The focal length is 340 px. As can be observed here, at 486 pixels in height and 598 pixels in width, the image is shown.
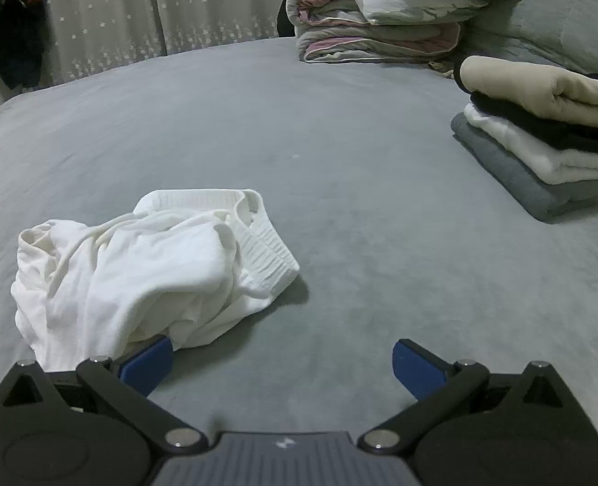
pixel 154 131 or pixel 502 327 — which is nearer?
pixel 502 327

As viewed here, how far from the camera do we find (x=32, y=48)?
1.54m

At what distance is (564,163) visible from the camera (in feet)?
0.86

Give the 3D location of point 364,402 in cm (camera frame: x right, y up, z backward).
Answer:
(3.8, -9.0, -17.7)

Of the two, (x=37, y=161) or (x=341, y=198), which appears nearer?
(x=341, y=198)

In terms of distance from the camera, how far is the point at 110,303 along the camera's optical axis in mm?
175

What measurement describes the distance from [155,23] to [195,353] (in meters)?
2.50

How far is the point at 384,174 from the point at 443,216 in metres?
0.09

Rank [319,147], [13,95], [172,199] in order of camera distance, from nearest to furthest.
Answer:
[172,199] < [319,147] < [13,95]

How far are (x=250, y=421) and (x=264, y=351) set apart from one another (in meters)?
0.05

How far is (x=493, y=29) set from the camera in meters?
0.65

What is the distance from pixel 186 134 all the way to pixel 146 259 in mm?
330

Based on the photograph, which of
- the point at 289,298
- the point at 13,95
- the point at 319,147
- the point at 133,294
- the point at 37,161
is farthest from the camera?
the point at 13,95

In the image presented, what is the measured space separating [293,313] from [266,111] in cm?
40.4

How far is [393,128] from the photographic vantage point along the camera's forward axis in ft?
1.51

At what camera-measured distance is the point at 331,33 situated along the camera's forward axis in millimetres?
809

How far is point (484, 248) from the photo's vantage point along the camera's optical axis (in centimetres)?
26.9

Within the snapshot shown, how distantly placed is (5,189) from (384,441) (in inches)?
25.59

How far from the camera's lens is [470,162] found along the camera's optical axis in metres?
0.39

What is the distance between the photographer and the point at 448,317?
0.713 ft

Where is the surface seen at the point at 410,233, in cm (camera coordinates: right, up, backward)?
(9.8, 0.9, -28.8)

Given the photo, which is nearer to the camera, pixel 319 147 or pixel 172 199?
pixel 172 199

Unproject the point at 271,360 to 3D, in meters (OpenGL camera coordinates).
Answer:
(-0.016, -0.072, -0.201)
